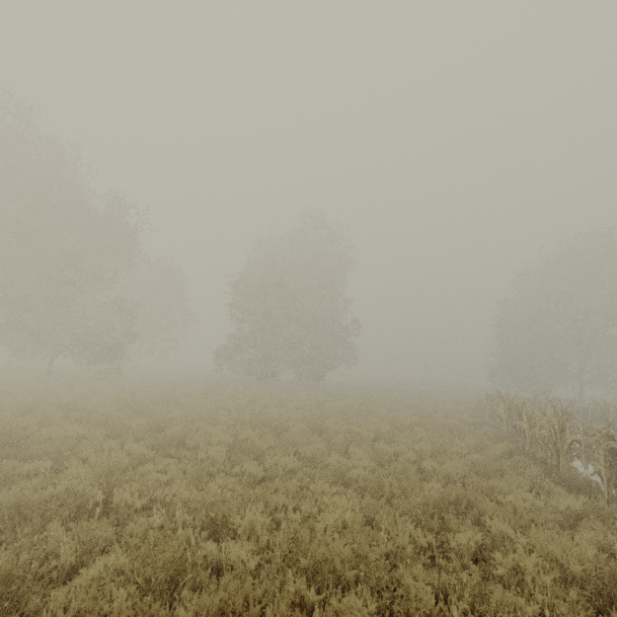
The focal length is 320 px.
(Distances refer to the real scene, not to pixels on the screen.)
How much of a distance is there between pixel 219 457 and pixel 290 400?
35.4ft

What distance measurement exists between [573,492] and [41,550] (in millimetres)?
10193

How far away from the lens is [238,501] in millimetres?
4962

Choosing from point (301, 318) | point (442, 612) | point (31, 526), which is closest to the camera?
point (442, 612)

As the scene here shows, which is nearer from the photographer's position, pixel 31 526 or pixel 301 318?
pixel 31 526

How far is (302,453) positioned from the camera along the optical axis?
8150 mm

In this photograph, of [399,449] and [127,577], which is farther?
[399,449]

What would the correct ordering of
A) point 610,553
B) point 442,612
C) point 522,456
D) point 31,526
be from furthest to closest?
point 522,456 → point 610,553 → point 31,526 → point 442,612

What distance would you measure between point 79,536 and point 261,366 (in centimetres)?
2346

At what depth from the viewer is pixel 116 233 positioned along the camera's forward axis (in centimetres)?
2297

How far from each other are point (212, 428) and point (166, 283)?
3006 cm

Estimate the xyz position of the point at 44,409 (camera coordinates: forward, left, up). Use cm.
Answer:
(1134, 951, -365)

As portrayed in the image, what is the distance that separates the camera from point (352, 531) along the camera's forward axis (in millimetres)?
4847

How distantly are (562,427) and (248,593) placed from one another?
958cm

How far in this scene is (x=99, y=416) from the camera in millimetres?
10565

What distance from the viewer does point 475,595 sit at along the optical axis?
371 cm

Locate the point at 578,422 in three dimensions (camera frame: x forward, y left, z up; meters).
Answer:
(18.97, -16.22, -6.83)

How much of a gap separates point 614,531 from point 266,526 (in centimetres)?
605

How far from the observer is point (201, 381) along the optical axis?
25.9m

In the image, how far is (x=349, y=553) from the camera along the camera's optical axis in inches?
149

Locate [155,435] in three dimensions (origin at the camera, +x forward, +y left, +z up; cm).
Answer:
(970, 472, -394)

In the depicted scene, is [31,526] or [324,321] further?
[324,321]
